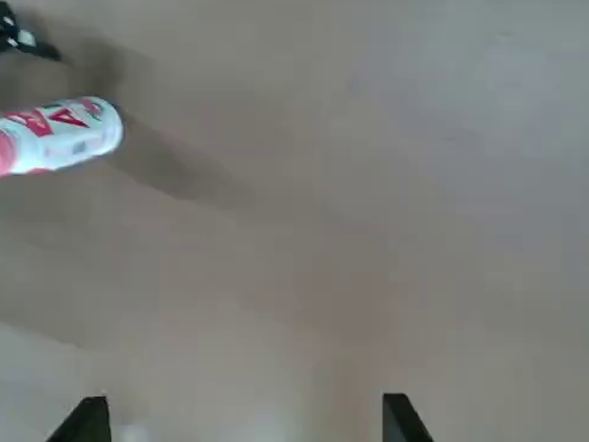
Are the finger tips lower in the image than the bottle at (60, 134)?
yes
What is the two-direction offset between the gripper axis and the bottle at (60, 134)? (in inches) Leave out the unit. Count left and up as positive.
7.6, 4.6
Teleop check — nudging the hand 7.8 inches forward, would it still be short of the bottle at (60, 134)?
yes
